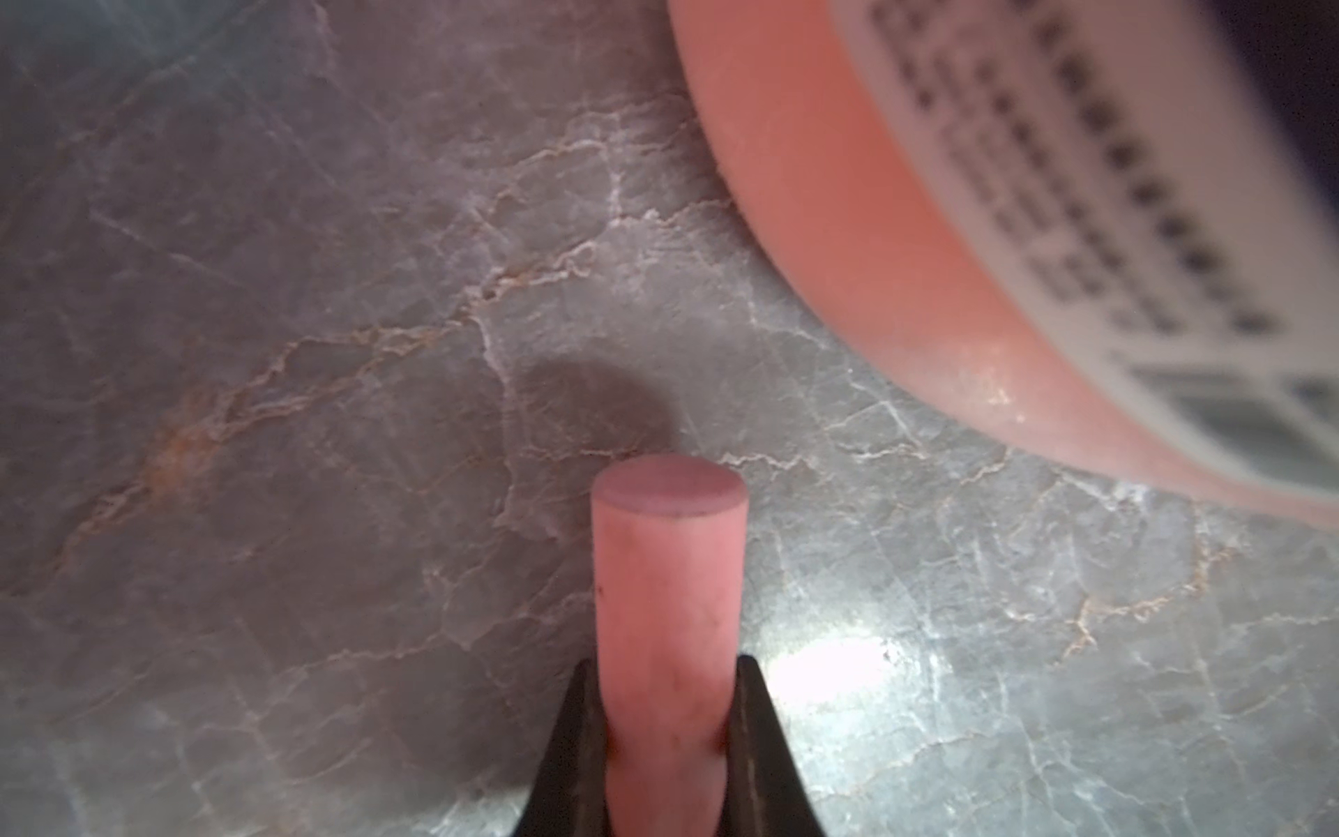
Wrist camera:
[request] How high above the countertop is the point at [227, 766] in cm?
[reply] 0.0 centimetres
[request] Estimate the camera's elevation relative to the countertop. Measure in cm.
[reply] 9.7 centimetres
